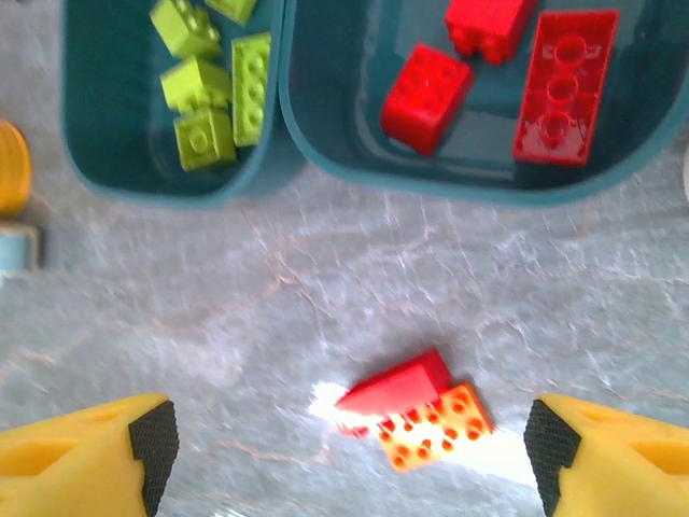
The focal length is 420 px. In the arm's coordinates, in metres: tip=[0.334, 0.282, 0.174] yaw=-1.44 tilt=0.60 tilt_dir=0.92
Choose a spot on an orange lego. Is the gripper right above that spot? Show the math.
Orange lego: at (435, 428)
Where the gripper would land: (472, 306)
Gap right in the image ~ -0.018 m
Gap up in the image ~ -0.068 m
Image right, in the arm's axes = (cos(yaw), sin(yaw)) = (cos(-1.44), sin(-1.44)) = (0.130, -0.991)
Image up, in the arm's axes = (-sin(yaw), cos(yaw)) = (0.991, 0.130)
Move = gap right * image right + gap up * image up = -0.018 * (0.130, -0.991) + (-0.068) * (0.991, 0.130) = (-0.070, 0.009) m
Goal = tip + move = (0.334, 0.282) + (-0.070, 0.009) = (0.264, 0.291) m
Length of the move = sqrt((-0.070)**2 + 0.009**2) = 0.071 m
Lined up (within 0.02 m)? 0.071 >= 0.02, so no
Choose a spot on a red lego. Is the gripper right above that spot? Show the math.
Red lego: at (398, 388)
Where the gripper would land: (472, 306)
Gap right in the image ~ -0.033 m
Gap up in the image ~ -0.041 m
Image right, in the arm's axes = (cos(yaw), sin(yaw)) = (cos(-1.44), sin(-1.44)) = (0.130, -0.991)
Image up, in the arm's axes = (-sin(yaw), cos(yaw)) = (0.991, 0.130)
Move = gap right * image right + gap up * image up = -0.033 * (0.130, -0.991) + (-0.041) * (0.991, 0.130) = (-0.045, 0.027) m
Goal = tip + move = (0.334, 0.282) + (-0.045, 0.027) = (0.289, 0.309) m
Length of the move = sqrt((-0.045)**2 + 0.027**2) = 0.052 m
Lined up (within 0.02 m)? 0.052 >= 0.02, so no
